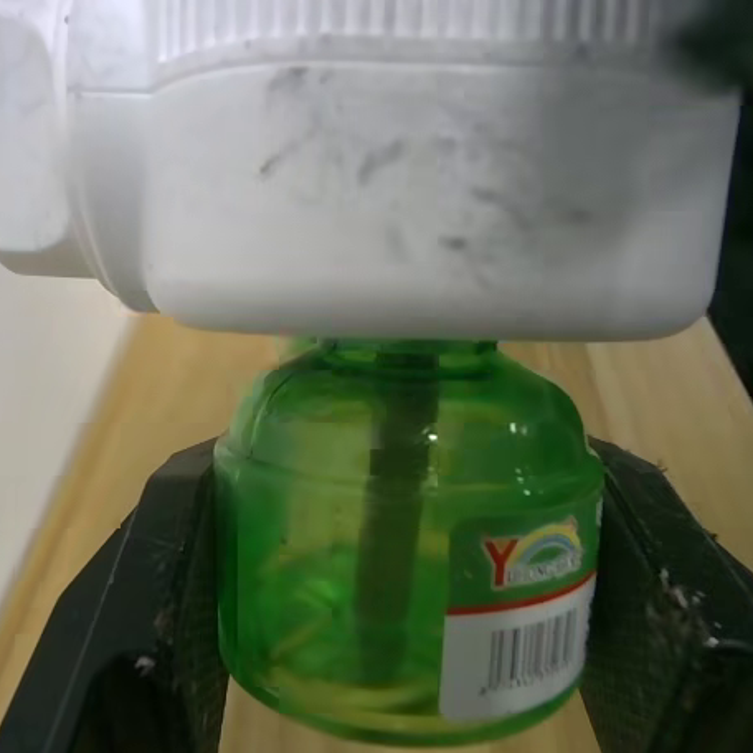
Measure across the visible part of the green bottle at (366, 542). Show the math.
Actual size: about 4.1 cm
Edges: (220, 542), (596, 542)
Size in the image = 596 - 220 = 376 px
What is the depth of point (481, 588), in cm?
6.3
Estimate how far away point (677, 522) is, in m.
0.070
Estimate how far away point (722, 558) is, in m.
0.066
